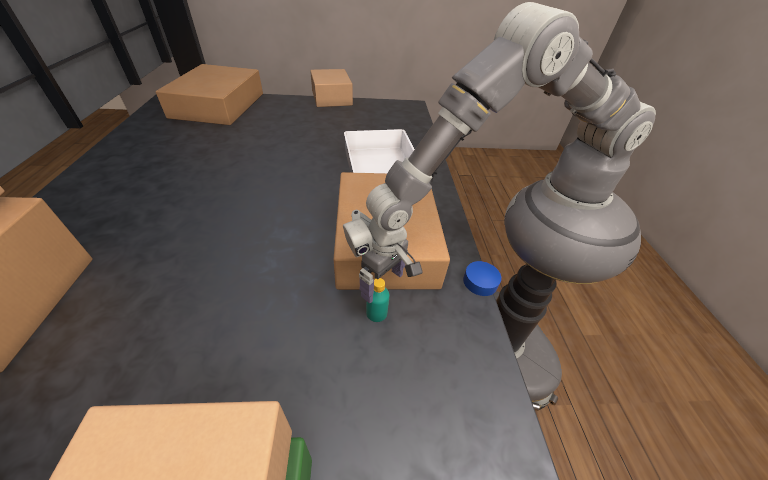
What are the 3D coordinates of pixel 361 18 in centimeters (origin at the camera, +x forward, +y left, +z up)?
(229.5, 16.0, 157.5)

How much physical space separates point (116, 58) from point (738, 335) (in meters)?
3.58

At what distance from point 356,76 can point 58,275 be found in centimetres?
231.3

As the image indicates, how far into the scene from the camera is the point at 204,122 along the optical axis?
1554 millimetres

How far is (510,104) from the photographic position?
2.78m

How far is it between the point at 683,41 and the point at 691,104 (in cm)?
41.4

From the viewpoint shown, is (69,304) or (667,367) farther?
(667,367)

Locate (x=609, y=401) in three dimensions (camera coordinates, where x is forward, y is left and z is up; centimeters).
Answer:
(143.5, -100.2, -71.8)

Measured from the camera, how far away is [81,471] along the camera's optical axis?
36.5cm

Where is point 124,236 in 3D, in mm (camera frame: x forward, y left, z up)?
(993, 798, 11)

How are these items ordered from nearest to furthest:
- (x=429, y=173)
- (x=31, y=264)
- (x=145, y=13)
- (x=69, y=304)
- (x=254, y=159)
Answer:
1. (x=429, y=173)
2. (x=31, y=264)
3. (x=69, y=304)
4. (x=254, y=159)
5. (x=145, y=13)

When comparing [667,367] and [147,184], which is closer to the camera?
[147,184]

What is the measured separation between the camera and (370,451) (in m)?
0.63

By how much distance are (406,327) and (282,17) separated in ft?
7.95

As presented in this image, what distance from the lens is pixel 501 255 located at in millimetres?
2048

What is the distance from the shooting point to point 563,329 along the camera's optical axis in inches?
66.37

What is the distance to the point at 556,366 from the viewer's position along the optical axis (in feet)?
4.15

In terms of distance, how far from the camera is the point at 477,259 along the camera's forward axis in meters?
1.01

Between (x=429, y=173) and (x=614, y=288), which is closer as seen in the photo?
(x=429, y=173)

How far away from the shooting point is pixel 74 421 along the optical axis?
63.3 cm

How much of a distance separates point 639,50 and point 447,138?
108.61 inches

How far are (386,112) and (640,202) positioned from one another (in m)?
1.93

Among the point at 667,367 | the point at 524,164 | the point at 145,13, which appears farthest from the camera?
the point at 524,164
